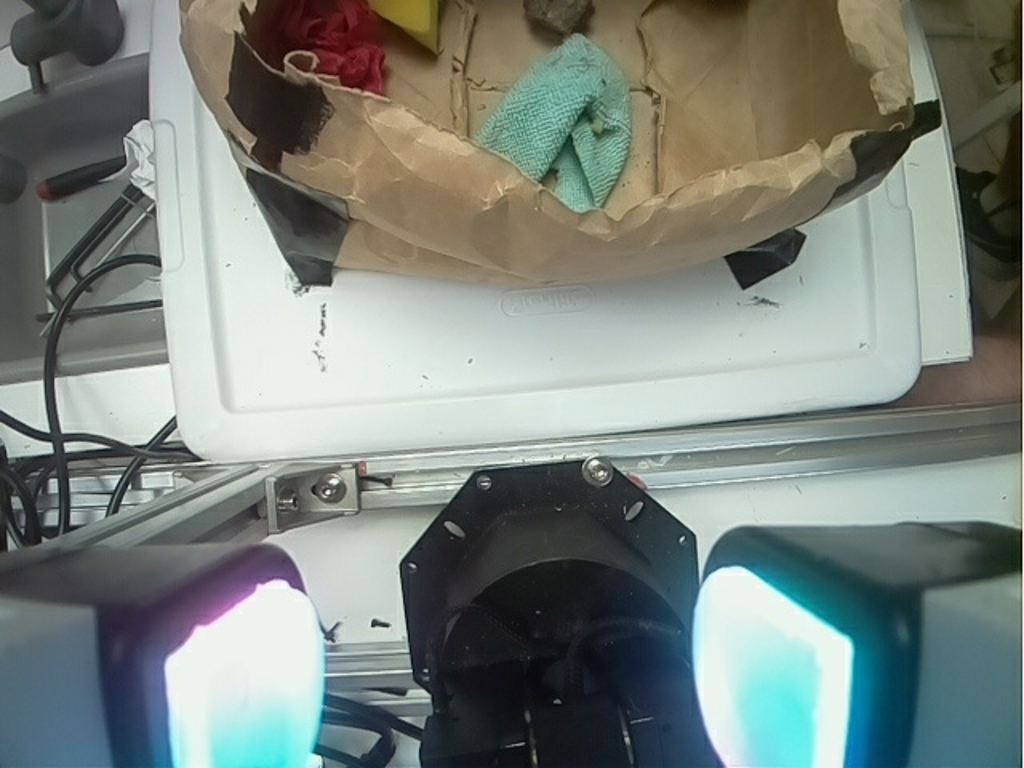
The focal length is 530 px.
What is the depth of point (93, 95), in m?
0.338
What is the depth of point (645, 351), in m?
0.286
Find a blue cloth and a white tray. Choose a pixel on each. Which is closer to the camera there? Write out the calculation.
Blue cloth: pixel (568, 120), depth ≈ 25.4 cm
White tray: pixel (528, 354), depth ≈ 28.9 cm
Comparison: 25.4 < 28.9
Answer: blue cloth
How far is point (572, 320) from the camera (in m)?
0.288
